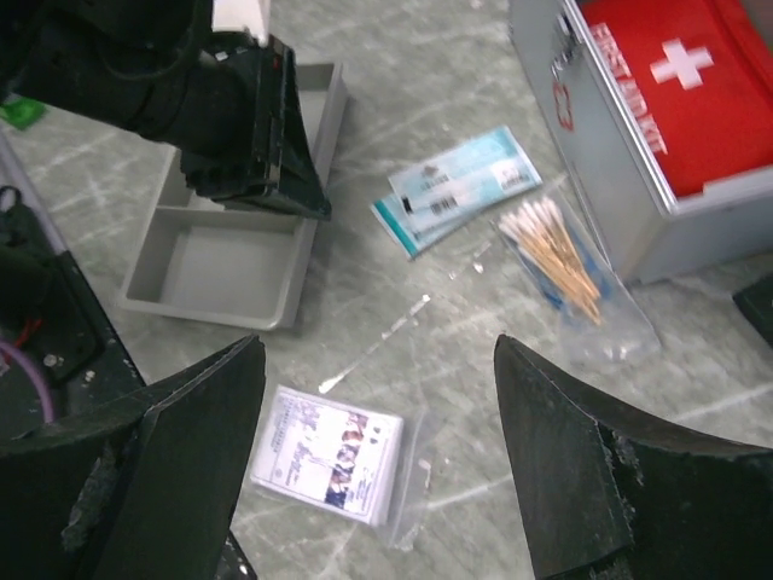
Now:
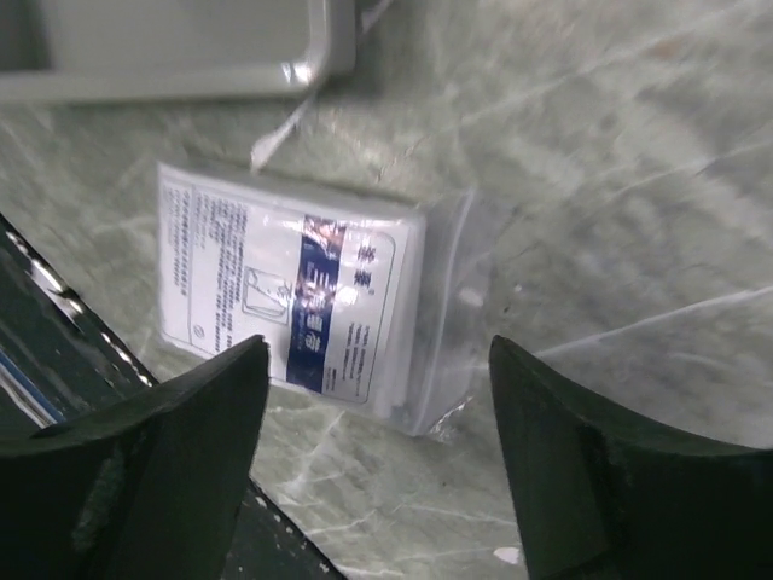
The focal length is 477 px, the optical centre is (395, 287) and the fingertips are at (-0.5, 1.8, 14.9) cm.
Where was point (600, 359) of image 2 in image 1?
[489, 499]
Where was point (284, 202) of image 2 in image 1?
[339, 405]
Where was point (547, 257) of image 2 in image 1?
[460, 443]
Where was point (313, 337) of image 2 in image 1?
[344, 474]
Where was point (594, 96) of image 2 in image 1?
[476, 372]
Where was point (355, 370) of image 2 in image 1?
[364, 493]
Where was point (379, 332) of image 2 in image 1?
[378, 472]
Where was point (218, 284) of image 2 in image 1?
[297, 445]
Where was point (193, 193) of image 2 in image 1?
[295, 399]
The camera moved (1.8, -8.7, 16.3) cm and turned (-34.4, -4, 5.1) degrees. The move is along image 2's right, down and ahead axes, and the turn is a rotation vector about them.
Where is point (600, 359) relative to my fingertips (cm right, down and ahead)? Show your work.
In image 1: (489, 499)
Lens distortion: small
With the camera's turn undone = (489, 499) rotated by (34.4, 4, -5.1) degrees = (522, 190)
Disparity in y = 190 - 359 = -169 px
Pixels from centre = 190 - 287 = -97 px
Depth = (focal length * move down - pixels from centre * move ahead) / disparity = (477 * (-8.7) - (-97) * 16.3) / (-169) = (-4149.9 - (-1581.1)) / (-169) = -2568.8 / (-169) = 15.2 cm
Right of the camera = (x - centre x) * depth / focal length = (600 - 395) * 15.2 / 477 = 6.5 cm
Down from the camera = (y - centre y) * depth / focal length = (359 - 287) * 15.2 / 477 = 2.3 cm
Offset = (right, down, depth) - fingertips = (6.5, 2.3, 15.2) - (-0.5, 1.8, 14.9) = (7.0, 0.5, 0.3) cm
Between the fingers? no
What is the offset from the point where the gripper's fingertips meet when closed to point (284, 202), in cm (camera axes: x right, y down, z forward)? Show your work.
In image 1: (339, 405)
Lens distortion: small
With the camera's turn undone = (339, 405) rotated by (34.4, 4, -5.1) degrees = (370, 112)
Disparity in y = 112 - 202 = -90 px
Pixels from centre = 112 - 287 = -175 px
Depth = (focal length * move down - pixels from centre * move ahead) / disparity = (477 * (-8.7) - (-175) * 16.3) / (-90) = (-4149.9 - (-2852.5)) / (-90) = -1297.4 / (-90) = 14.4 cm
Right of the camera = (x - centre x) * depth / focal length = (284 - 395) * 14.4 / 477 = -3.4 cm
Down from the camera = (y - centre y) * depth / focal length = (202 - 287) * 14.4 / 477 = -2.6 cm
Offset = (right, down, depth) - fingertips = (-3.4, -2.6, 14.4) - (-0.5, 1.8, 14.9) = (-2.9, -4.4, -0.5) cm
Between the fingers? no
